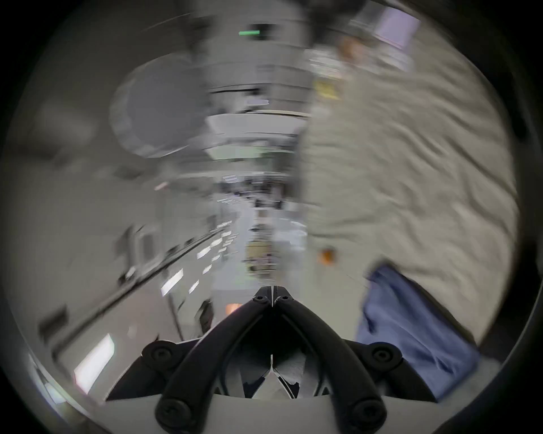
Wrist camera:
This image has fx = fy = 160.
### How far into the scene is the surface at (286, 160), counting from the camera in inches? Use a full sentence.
From the viewpoint of this photo, the surface at (286, 160) is 134.2 in away.

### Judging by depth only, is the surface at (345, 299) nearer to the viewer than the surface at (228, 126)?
Yes

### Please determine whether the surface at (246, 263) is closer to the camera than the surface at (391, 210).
No

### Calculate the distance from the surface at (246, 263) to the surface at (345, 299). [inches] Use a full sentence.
Between the surface at (246, 263) and the surface at (345, 299), the distance is 265.5 in.

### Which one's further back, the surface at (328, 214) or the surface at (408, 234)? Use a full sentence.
Of the surface at (328, 214) and the surface at (408, 234), the one sitting further away is the surface at (328, 214).

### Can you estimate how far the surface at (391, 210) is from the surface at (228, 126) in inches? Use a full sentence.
The distance from the surface at (228, 126) to the surface at (391, 210) is 123.4 in.

